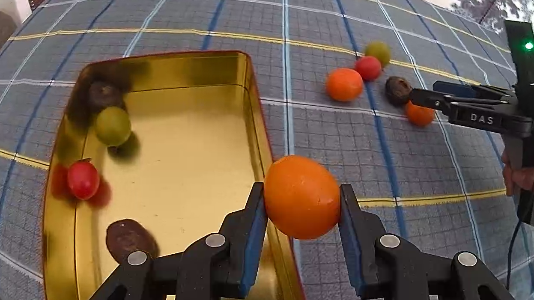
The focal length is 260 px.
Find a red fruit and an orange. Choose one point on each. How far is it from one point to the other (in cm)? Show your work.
Red fruit: pixel (369, 66), depth ≈ 31.9 cm
Orange: pixel (300, 192), depth ≈ 10.0 cm
Gap in the image plane ≈ 13.0 cm
Depth gap = 31.9 - 10.0 = 21.9 cm
Straight-line distance = √(gap in the image plane² + depth gap²) = √(13.0² + 21.9²) = 25.5 cm
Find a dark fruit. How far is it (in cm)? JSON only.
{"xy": [127, 236], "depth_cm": 14.1}
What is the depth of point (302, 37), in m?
0.36
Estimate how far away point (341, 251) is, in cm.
19.8
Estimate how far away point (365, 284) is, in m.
0.06
